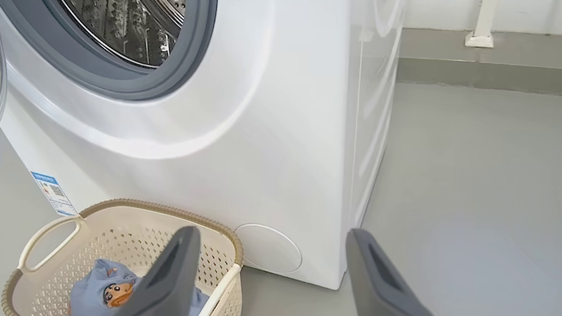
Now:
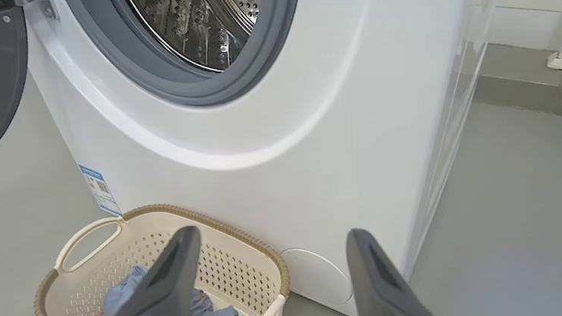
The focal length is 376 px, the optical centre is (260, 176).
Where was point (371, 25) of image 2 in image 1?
[279, 15]
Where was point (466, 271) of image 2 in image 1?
[403, 231]
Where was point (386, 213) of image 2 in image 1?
[317, 180]
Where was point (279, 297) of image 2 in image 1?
[234, 266]
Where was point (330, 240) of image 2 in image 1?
[276, 213]
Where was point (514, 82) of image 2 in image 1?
[438, 61]
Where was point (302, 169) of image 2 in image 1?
[241, 149]
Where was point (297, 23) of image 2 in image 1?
[220, 17]
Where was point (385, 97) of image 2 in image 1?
[300, 76]
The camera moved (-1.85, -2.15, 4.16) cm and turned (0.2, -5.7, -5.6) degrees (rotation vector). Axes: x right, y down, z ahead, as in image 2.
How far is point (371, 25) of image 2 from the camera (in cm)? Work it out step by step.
In image 1: (279, 15)
Lens distortion: small
With the camera's turn undone = (279, 15) rotated by (-0.2, 5.7, 5.6) degrees = (333, 19)
Shift in x = 333 − 371 = -38 px
Pixels from centre = 333 − 260 = 73 px
Depth = (focal length × move right − pixels from centre × move ahead) ÷ shift = (376 × (-1.85) − 73 × 4.16) ÷ (-38) = (-695.6 − 303.68) ÷ (-38) = -999.28 ÷ (-38) = 26.3 cm
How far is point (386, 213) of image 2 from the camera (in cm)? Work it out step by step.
In image 1: (317, 180)
Lens distortion: small
With the camera's turn undone = (317, 180) rotated by (-0.2, 5.7, 5.6) degrees = (355, 189)
Shift in x = 355 − 386 = -31 px
Pixels from centre = 355 − 260 = 95 px
Depth = (focal length × move right − pixels from centre × move ahead) ÷ shift = (376 × (-1.85) − 95 × 4.16) ÷ (-31) = (-695.6 − 395.2) ÷ (-31) = -1090.8 ÷ (-31) = 35.2 cm
